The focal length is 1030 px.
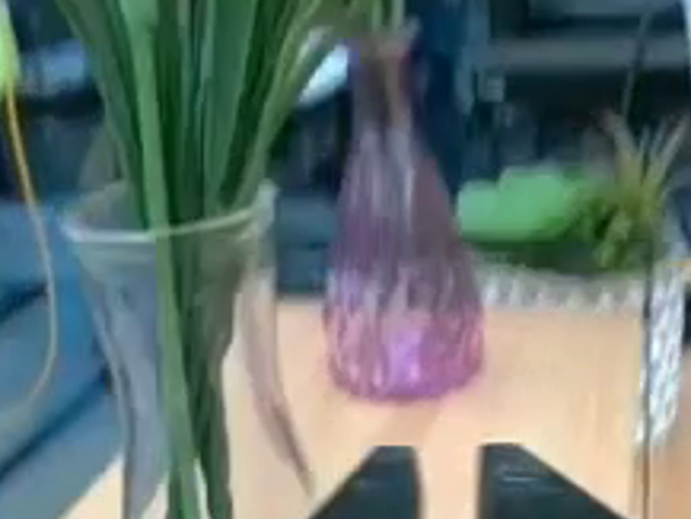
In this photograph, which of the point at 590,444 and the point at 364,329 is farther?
the point at 364,329

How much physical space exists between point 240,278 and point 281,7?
5.7 cm

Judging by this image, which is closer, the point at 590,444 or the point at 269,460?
the point at 269,460

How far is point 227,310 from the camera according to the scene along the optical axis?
0.726 ft

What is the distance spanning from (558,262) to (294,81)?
41.7cm

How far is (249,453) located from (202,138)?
0.076m

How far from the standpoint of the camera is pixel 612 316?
1.579 feet

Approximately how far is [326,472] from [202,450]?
158 mm

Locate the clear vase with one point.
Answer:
[176, 399]

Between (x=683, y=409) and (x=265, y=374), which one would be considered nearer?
(x=265, y=374)

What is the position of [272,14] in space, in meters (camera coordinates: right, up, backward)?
(-0.015, 0.048, -0.206)

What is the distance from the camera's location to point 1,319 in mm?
3200

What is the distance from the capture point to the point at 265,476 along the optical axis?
0.243 m

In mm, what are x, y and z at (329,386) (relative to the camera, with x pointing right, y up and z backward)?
(-7, -56, -445)

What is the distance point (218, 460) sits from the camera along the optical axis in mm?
232

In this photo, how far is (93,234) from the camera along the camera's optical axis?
0.215 m

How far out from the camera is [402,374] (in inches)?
16.90

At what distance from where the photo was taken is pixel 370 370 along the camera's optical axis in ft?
1.421
